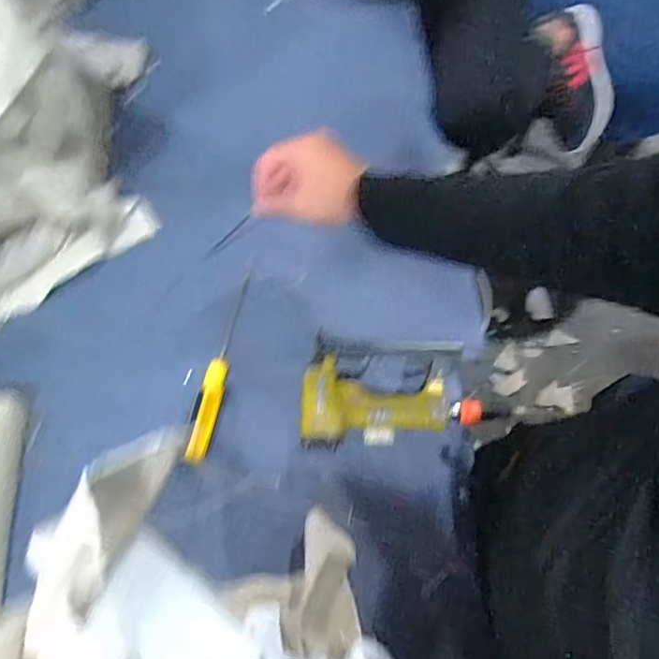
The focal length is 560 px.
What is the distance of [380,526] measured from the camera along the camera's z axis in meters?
0.651

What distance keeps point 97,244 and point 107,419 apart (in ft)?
0.739

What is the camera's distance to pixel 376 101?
1.063m

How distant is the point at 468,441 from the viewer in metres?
0.683

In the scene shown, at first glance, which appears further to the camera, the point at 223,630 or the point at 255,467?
the point at 255,467

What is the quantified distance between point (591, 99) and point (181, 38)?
32.81 inches

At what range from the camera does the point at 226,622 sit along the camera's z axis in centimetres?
39.8

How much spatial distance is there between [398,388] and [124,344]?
34.4cm

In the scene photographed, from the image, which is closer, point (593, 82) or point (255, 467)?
point (255, 467)

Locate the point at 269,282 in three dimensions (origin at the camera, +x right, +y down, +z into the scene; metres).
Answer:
(-0.079, -0.062, 0.734)

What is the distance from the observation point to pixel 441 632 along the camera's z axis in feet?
2.006

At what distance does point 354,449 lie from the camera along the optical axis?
0.665 meters

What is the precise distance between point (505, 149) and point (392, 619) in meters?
1.092

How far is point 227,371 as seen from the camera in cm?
67.4

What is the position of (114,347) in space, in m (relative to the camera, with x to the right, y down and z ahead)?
(-0.267, 0.023, 0.696)

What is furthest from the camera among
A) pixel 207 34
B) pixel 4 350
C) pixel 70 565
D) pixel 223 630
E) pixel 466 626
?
pixel 207 34

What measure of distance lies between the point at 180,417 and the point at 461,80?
91.3 cm

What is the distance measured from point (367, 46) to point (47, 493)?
840mm

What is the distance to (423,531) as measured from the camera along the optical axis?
25.50 inches

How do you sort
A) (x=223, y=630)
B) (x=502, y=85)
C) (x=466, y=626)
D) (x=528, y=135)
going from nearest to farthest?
1. (x=223, y=630)
2. (x=466, y=626)
3. (x=502, y=85)
4. (x=528, y=135)

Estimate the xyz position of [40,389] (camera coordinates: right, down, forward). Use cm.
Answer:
(-34.4, 7.2, 66.8)

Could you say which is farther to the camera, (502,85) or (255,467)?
(502,85)

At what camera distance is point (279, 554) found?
0.634 m
